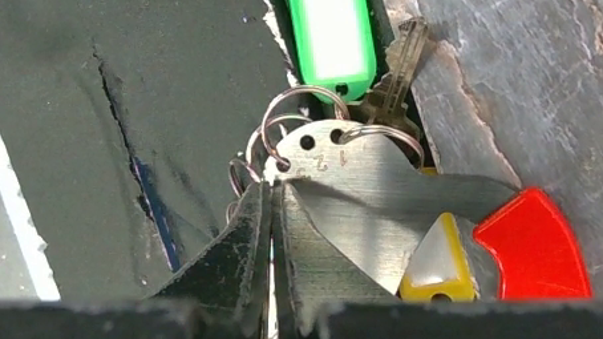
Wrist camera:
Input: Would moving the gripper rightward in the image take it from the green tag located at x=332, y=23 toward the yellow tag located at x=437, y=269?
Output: Yes
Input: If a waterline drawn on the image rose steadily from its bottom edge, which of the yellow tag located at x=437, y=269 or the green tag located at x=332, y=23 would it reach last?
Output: The green tag
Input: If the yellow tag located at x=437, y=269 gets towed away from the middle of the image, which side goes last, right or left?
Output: Left
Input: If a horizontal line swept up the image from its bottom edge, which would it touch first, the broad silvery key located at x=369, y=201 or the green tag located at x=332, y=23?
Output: The broad silvery key
